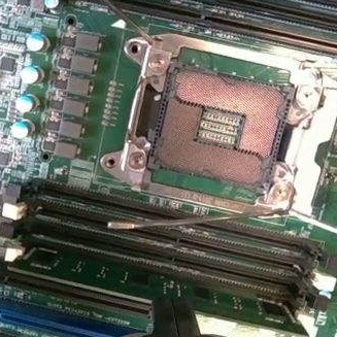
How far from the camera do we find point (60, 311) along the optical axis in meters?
0.213

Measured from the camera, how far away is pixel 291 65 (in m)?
0.193

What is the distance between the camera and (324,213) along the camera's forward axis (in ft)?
0.678

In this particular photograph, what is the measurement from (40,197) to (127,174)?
0.045 m

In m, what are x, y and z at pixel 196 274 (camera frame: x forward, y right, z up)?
(0.207, 0.014, -0.053)

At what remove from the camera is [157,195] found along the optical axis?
7.97 inches

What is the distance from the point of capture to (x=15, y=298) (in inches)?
8.36

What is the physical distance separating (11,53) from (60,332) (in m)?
0.141

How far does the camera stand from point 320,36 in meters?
0.188

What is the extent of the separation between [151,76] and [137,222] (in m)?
0.071

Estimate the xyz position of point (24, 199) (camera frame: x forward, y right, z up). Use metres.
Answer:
(0.193, -0.070, -0.015)

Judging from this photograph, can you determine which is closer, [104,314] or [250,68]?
[250,68]

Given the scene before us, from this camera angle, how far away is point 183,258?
20.5cm

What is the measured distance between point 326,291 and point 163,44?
14.0 cm

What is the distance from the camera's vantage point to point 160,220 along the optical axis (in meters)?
0.203
